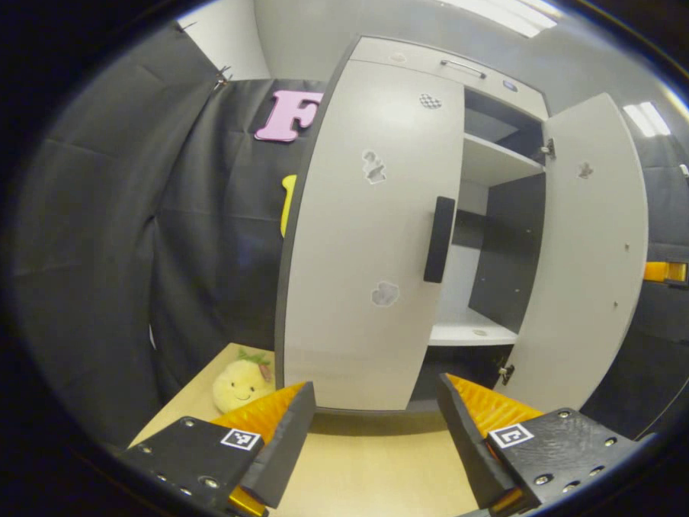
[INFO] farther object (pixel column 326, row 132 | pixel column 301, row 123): pixel column 301, row 123
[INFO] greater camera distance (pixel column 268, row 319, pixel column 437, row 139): pixel column 268, row 319
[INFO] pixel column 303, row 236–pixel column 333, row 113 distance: 24.9 cm
